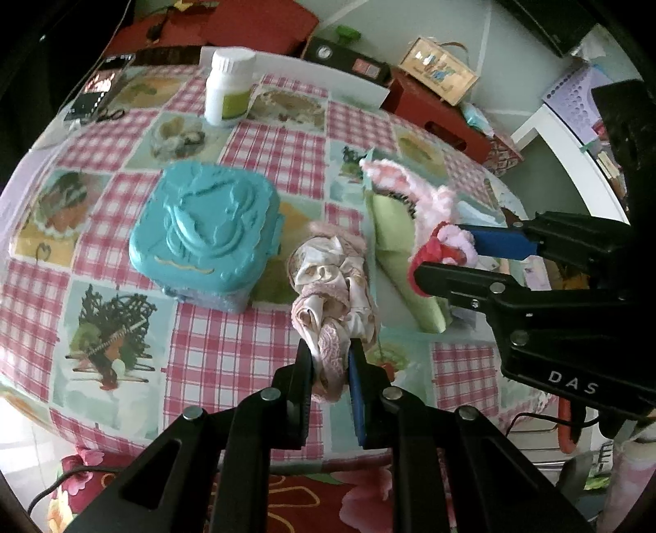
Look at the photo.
Operator: What's the depth to the spot at [312, 458], in cm? Number only.
Robot: 16
Operator: Could you tell me how far apart the spot at [277, 226] and the spot at [399, 233] really are, in cm? Number only.
Robot: 13
Operator: So how far away from us is the spot at [152, 335] in this picture, in cm? Number only.
Robot: 16
Operator: The spot at [399, 233] — depth, in cm? Number only.
Robot: 23
